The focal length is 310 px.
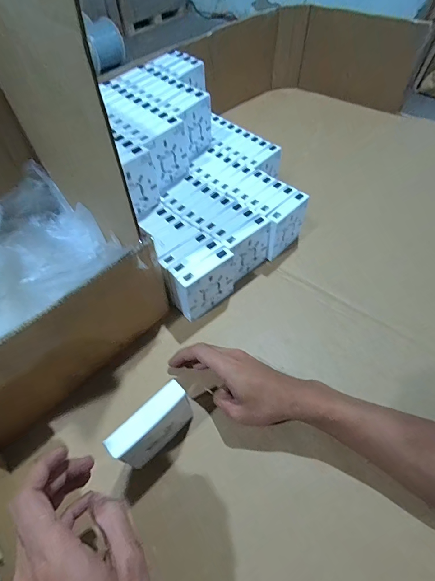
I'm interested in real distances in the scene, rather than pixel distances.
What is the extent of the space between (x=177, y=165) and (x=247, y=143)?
16.3cm

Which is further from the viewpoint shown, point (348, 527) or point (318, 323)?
point (318, 323)

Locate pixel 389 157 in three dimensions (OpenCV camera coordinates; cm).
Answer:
(31.7, -24.4, 58.1)

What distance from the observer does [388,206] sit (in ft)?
2.017

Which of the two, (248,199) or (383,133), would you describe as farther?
(383,133)

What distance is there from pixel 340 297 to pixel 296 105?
0.612 m

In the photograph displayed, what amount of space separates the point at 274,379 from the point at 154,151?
36.2 centimetres

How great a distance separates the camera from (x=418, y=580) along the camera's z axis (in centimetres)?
28.4

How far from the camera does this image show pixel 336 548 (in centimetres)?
30.8

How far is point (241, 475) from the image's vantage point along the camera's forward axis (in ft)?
1.140

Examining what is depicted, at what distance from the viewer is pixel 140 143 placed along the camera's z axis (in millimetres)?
438

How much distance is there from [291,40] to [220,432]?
96.3 centimetres

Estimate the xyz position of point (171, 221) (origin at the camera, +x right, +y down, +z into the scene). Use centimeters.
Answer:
(-6.9, -10.4, 47.3)

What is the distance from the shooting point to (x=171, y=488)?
1.119 feet

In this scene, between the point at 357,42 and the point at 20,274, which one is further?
the point at 357,42

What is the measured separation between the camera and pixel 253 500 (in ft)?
1.101

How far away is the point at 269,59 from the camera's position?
2.832 ft

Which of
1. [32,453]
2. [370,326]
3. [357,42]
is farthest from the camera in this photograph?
[357,42]

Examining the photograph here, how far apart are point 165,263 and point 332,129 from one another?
501mm

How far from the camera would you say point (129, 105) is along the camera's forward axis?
503 mm

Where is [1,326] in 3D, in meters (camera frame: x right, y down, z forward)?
(-0.271, 0.046, 0.395)

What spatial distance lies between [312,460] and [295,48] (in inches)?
38.57

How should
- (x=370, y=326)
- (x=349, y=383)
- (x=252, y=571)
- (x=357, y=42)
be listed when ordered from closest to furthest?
1. (x=252, y=571)
2. (x=349, y=383)
3. (x=370, y=326)
4. (x=357, y=42)
